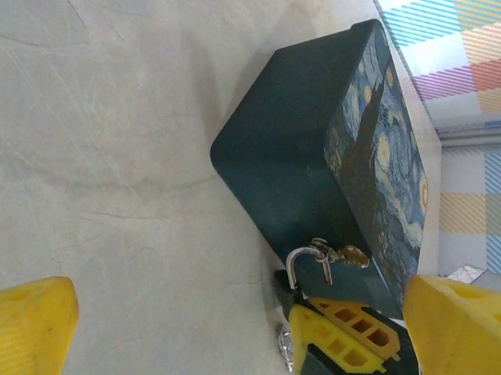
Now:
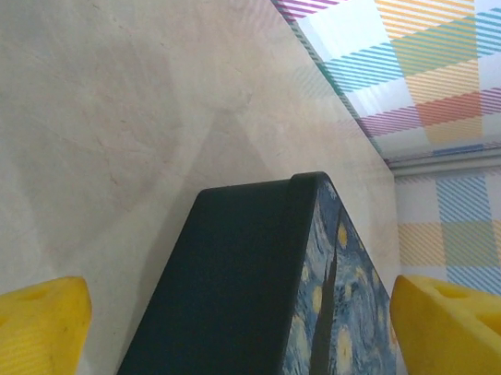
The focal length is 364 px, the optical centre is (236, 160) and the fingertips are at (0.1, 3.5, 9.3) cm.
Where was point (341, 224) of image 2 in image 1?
[389, 69]
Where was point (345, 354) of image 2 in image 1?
[384, 154]
